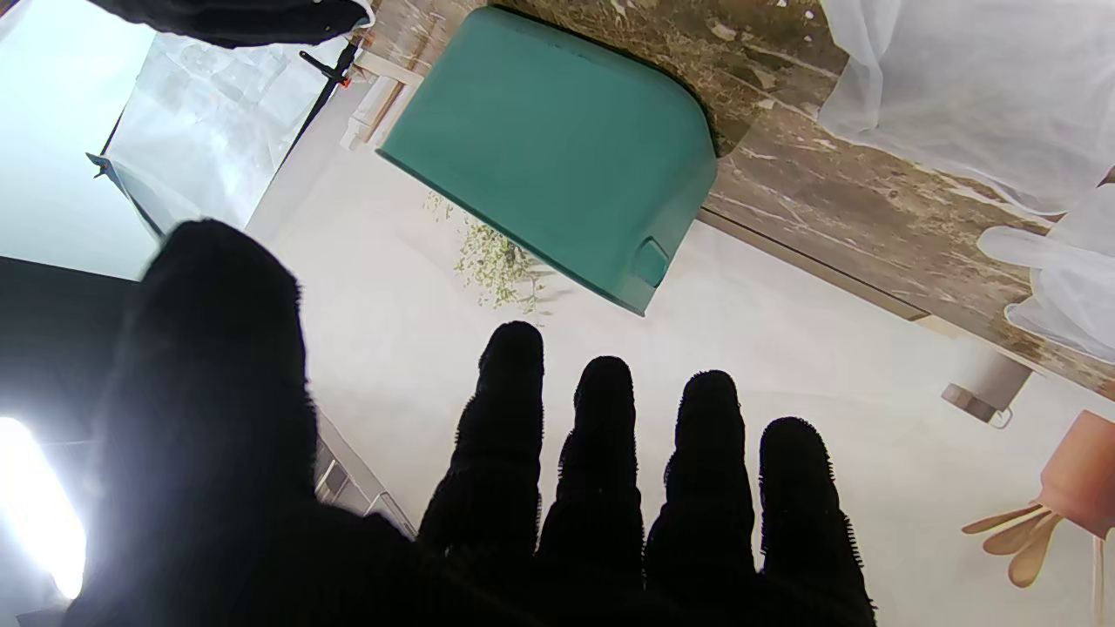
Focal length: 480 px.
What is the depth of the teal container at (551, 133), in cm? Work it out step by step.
Actual span ≈ 14.0 cm
Edge pixels: (508, 236), (624, 56)
Span in the image = √((624 - 508)² + (236 - 56)²) = 214 px
Distance = focal length × actual span / span in the image = 480 × 14.0 / 214 = 31.4 cm
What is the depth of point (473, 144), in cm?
34.5
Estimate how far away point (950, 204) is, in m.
0.260
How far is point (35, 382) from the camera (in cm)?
250.7
